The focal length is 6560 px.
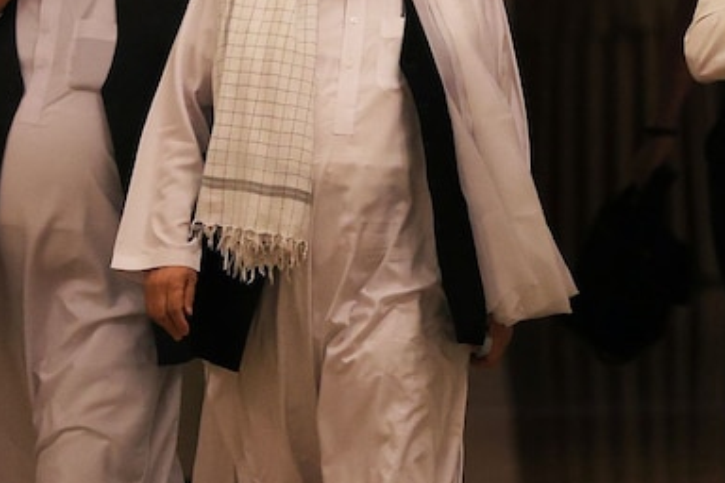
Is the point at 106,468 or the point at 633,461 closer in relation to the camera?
the point at 106,468

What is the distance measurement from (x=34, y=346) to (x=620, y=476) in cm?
653

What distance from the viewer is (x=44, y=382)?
1238 cm

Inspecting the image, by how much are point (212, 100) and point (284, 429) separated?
0.62 metres

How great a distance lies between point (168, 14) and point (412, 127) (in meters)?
1.32

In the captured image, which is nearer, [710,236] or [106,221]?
[106,221]

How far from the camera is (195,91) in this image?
38.3 feet

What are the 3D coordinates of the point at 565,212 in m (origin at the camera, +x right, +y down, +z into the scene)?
(0.61, -0.09, 19.78)

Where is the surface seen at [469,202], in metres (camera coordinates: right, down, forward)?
(0.18, -0.07, 11.34)

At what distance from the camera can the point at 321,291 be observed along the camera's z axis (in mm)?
11399

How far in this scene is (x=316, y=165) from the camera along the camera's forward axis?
11329 millimetres

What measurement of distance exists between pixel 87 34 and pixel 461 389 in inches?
53.4

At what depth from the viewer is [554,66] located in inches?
786

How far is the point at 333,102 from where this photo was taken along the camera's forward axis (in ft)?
37.3

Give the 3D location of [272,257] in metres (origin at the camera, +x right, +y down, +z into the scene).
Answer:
(-0.15, 0.03, 11.31)

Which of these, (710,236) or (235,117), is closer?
(235,117)

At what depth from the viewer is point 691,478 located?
1860 centimetres

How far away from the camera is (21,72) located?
12545 mm

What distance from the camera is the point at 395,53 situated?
11430 millimetres

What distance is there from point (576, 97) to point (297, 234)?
8625 mm

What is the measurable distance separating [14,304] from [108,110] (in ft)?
1.48
